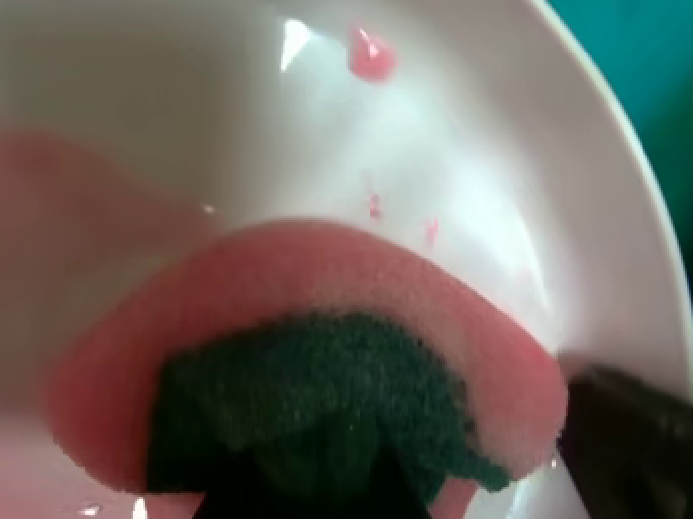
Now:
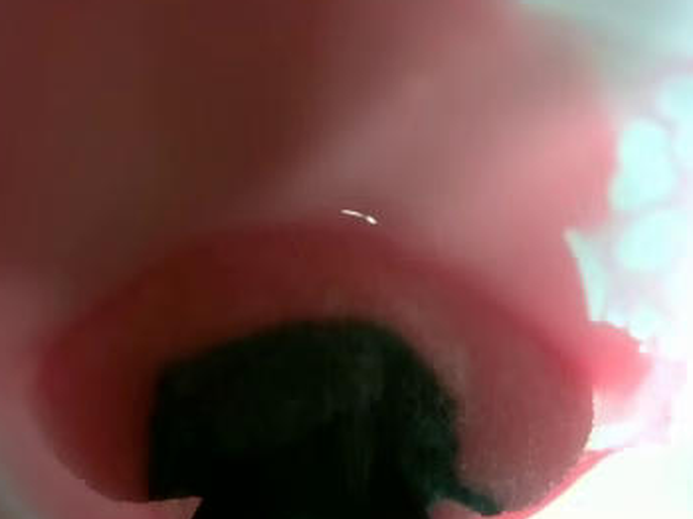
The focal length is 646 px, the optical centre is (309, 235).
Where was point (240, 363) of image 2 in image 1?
moved
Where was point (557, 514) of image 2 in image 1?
out of view
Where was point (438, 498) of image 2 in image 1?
on the gripper
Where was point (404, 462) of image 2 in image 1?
on the gripper
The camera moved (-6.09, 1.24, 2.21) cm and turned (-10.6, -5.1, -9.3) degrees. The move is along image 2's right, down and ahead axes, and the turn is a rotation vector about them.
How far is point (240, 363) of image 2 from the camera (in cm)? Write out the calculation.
In image 1: it moved, so can't triangulate
Depth by eye ≈ 8.5 cm
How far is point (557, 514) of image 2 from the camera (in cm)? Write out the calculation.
In image 1: out of view, so can't triangulate
Depth by eye ≈ 10.9 cm
